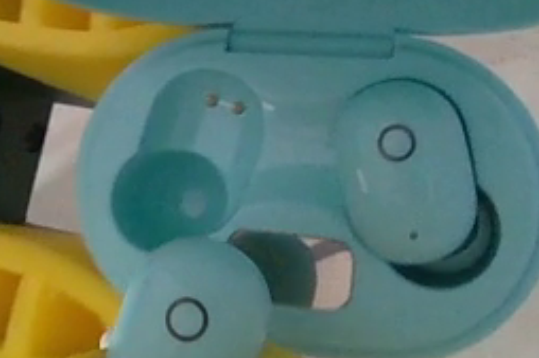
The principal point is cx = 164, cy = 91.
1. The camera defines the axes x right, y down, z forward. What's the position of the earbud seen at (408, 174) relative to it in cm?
[2.7, 0.9, 9.1]
